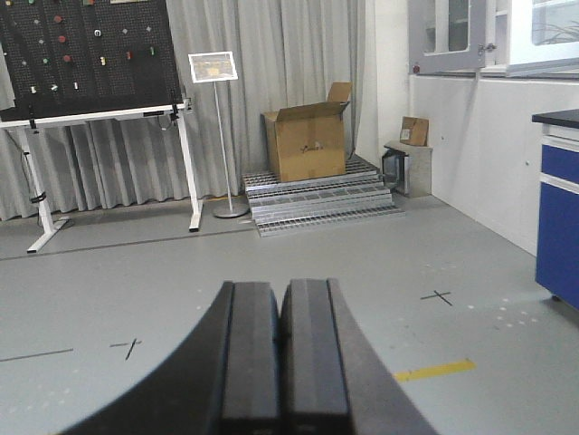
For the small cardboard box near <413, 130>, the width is 7.7 in.
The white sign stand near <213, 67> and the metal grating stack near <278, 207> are 40.4 in apart.
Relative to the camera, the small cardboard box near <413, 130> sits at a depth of 126.4 in.
